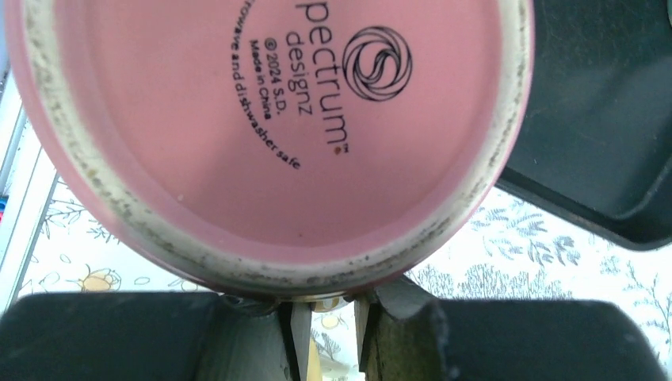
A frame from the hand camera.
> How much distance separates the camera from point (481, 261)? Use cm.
22.9
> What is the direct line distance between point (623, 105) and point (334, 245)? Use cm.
23.8
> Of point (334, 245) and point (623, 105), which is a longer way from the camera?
point (623, 105)
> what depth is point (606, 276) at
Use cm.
25.2
